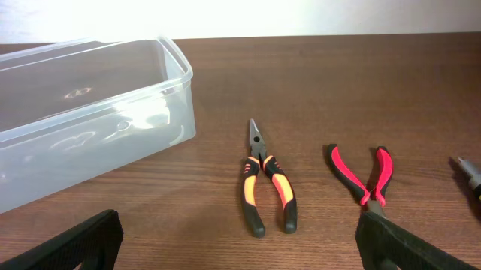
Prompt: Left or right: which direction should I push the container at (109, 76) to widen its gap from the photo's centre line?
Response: left

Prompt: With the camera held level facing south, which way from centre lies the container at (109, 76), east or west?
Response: east

